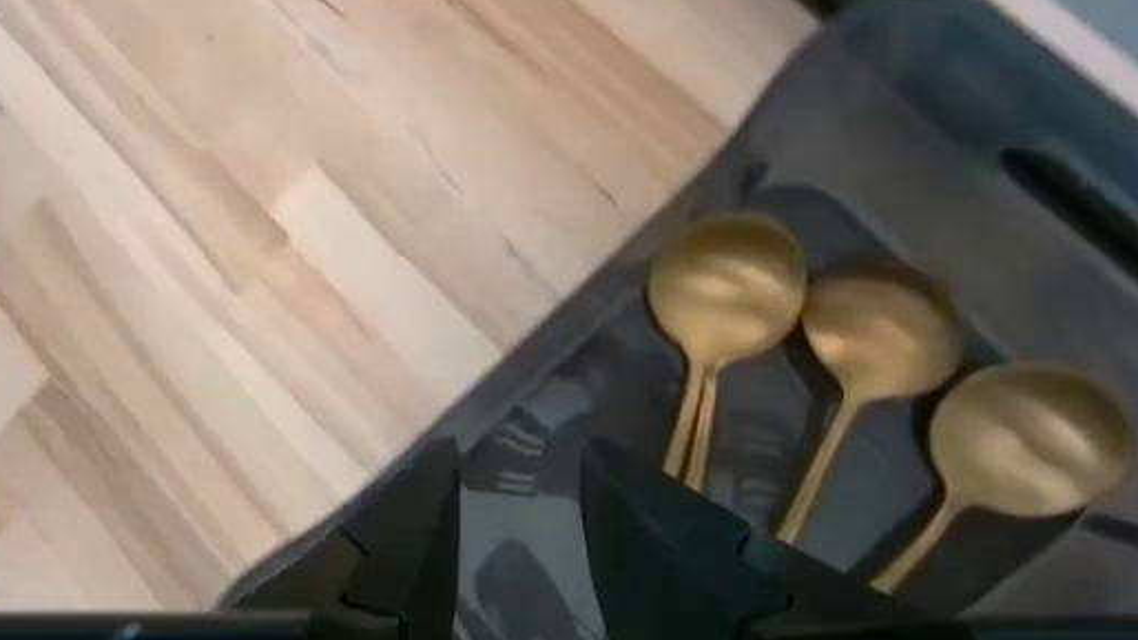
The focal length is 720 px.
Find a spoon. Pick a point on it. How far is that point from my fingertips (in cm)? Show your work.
Where the fingertips would meet: at (533, 462), depth: about 10.9 cm
Spoon: at (1030, 428), depth: about 16.3 cm
Forward = object depth - fingertip depth = 16.3 - 10.9 = 5.4 cm
Right of the fingertips: about 12.0 cm
Down from the fingertips: about 0.2 cm
Distance = sqrt(forward^2 + right^2 + down^2) = sqrt(5.4^2 + 12.0^2 + 0.2^2) = 13.2 cm
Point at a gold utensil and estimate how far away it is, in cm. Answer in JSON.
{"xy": [729, 273], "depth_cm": 17.8}
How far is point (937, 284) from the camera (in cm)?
18.0
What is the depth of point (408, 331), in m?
0.220
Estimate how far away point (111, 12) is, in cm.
24.7
